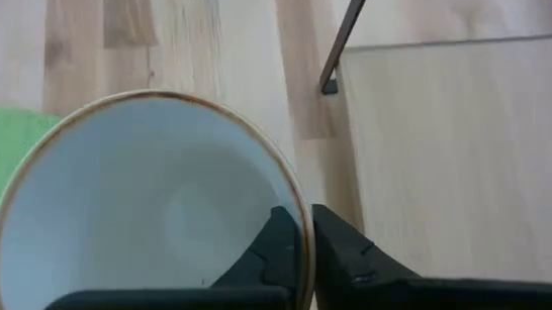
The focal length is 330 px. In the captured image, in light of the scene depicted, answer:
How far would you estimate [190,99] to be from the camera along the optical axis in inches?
3.77

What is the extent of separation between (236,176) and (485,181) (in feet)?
0.486

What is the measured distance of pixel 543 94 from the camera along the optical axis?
0.656 feet

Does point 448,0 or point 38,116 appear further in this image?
point 448,0

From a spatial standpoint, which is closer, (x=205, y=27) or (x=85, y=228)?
(x=85, y=228)

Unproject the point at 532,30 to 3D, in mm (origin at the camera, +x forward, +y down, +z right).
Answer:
(259, -95, 195)

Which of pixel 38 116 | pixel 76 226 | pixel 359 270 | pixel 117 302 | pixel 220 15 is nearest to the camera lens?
pixel 117 302

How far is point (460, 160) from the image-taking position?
0.187 metres

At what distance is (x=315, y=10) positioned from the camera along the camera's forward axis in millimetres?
257

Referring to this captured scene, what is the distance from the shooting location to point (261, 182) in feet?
0.351

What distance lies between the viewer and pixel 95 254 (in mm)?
112

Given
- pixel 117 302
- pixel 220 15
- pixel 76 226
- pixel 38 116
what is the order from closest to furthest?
1. pixel 117 302
2. pixel 76 226
3. pixel 38 116
4. pixel 220 15

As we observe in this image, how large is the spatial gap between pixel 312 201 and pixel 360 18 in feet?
0.477

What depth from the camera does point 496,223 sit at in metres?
0.178

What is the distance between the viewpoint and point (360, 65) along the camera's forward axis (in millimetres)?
197

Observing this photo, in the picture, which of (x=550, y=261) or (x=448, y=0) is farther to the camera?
(x=448, y=0)

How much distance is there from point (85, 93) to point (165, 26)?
77 millimetres

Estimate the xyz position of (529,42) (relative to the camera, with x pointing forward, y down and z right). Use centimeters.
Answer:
(20.9, -6.9, 15.6)

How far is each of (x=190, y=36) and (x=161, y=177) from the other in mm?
164

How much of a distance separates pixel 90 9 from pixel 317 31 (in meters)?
0.175

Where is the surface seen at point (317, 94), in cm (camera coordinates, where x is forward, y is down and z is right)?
(24.0, -4.4, 3.0)

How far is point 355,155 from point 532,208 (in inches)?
3.91

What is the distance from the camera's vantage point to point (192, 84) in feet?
0.774
